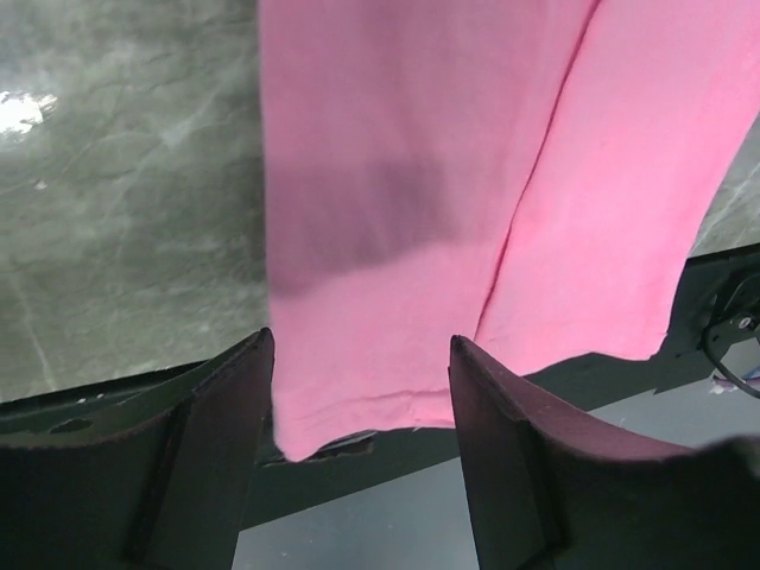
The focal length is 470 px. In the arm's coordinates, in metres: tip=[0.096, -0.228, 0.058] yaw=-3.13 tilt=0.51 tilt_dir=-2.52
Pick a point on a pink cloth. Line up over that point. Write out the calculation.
Pink cloth: at (429, 124)
Spot straight below the gripper: (313, 267)
Offset right in the picture ≈ 0.048 m
Offset up in the picture ≈ 0.052 m
Picture right, in the arm's axes = (cos(yaw), sin(yaw)) = (cos(-3.13), sin(-3.13)) = (-1.000, -0.012)
Picture up, in the arm's axes = (-sin(yaw), cos(yaw)) = (0.012, -1.000)
Move = offset right · picture right + offset up · picture up = 0.048 · (-1.000, -0.012) + 0.052 · (0.012, -1.000) = (-0.047, -0.053) m
Target = tip + move = (0.096, -0.228) + (-0.047, -0.053) = (0.049, -0.281) m
Distance to move = √((-0.047)² + (-0.053)²) = 0.071 m
Already lined up (within 0.02 m)? 0.071 ≥ 0.02, so no
